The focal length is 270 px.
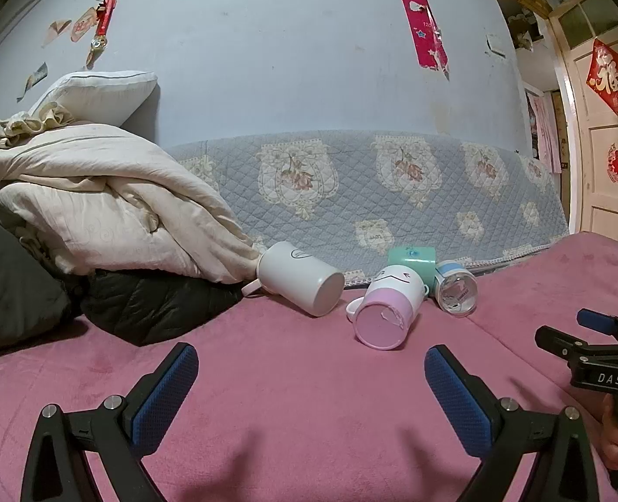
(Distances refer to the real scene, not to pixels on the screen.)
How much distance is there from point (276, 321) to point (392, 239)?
37.6cm

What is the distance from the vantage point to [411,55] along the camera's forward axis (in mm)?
672

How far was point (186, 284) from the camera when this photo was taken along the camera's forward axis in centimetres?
35.6

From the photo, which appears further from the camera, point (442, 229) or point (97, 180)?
point (442, 229)

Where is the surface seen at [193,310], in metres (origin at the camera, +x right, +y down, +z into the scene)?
(-0.160, 0.081, 0.341)

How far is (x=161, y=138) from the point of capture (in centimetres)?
66.1

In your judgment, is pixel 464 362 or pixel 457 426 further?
pixel 464 362

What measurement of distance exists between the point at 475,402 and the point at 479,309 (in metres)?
0.416

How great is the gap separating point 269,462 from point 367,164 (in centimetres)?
64.2

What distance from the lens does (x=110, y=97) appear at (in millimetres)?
416

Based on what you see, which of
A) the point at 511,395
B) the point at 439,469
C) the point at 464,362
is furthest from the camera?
the point at 464,362

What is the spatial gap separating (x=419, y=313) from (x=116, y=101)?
0.799 m

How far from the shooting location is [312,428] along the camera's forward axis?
167 mm

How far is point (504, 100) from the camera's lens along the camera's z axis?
720mm

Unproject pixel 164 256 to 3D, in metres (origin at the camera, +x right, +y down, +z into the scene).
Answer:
(-0.193, 0.004, 0.324)

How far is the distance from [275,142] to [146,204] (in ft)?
1.247

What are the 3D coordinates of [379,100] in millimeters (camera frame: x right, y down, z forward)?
(213, -458, 704)

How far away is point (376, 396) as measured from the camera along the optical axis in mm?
204

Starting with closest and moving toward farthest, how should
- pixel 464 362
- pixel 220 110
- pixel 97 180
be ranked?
pixel 464 362 < pixel 97 180 < pixel 220 110

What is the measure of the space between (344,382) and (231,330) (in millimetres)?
171

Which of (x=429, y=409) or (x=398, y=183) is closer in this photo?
(x=429, y=409)

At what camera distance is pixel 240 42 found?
0.622m

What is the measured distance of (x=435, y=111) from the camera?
28.44 inches
